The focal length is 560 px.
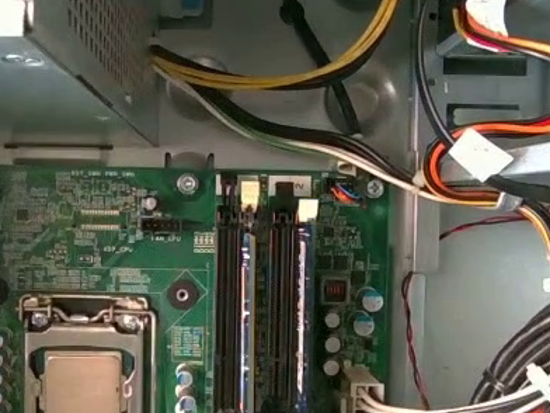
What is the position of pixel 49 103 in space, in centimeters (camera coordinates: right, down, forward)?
(-5.2, -2.4, 12.5)

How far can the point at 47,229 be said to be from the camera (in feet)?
0.689

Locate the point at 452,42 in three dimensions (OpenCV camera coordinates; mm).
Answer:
(65, -61, 215)

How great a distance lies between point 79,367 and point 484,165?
15.7 centimetres

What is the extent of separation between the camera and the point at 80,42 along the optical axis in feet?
0.330

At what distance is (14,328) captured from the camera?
0.207 m

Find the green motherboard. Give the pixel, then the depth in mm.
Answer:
(91, 238), 212 mm

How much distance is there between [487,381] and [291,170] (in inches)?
3.99

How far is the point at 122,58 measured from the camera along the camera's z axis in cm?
14.4

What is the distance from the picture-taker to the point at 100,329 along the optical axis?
0.679 feet

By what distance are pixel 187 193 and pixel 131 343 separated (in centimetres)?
6.2

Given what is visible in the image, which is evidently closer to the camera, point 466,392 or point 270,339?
point 270,339

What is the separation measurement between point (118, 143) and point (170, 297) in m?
0.063

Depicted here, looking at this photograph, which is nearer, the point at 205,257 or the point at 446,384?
the point at 205,257

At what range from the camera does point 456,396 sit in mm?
241

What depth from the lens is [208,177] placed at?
0.710ft

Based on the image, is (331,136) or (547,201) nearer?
(547,201)

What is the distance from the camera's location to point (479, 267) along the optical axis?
241mm
